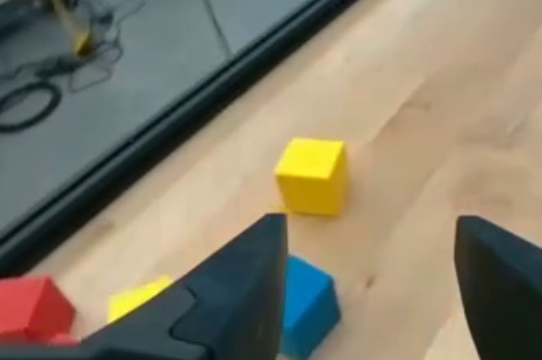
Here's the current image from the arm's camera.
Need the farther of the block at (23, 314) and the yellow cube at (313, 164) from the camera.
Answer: The yellow cube.
